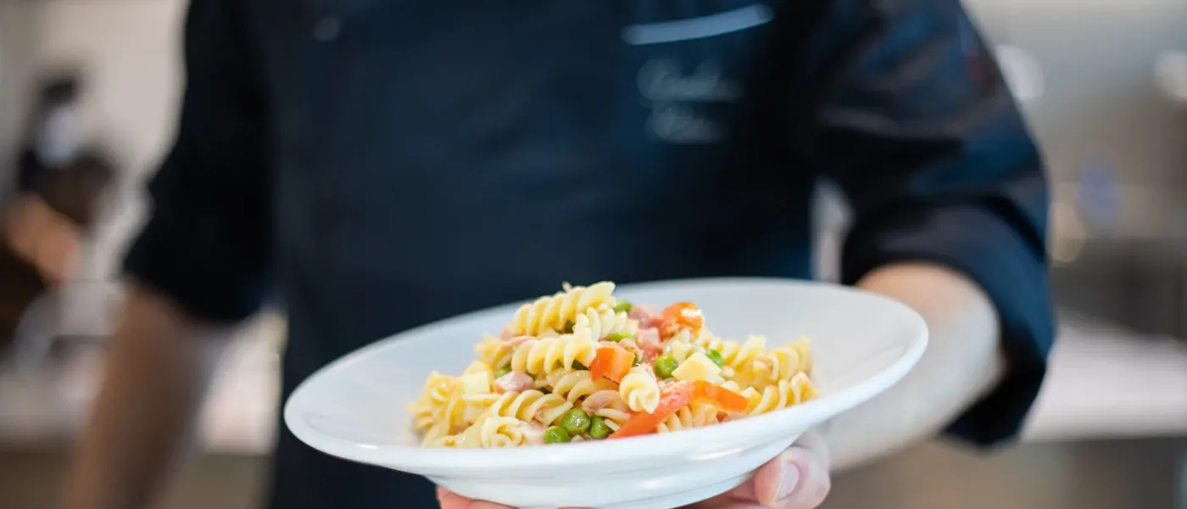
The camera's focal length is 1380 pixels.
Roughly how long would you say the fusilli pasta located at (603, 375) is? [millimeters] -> 177 mm
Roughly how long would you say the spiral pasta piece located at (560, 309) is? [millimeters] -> 51 mm
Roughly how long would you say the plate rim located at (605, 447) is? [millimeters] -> 224 mm
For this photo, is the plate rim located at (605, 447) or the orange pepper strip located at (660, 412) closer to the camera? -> the plate rim
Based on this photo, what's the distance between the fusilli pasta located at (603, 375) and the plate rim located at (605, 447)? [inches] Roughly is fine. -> 4 in
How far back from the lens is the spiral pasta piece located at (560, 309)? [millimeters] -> 638 mm
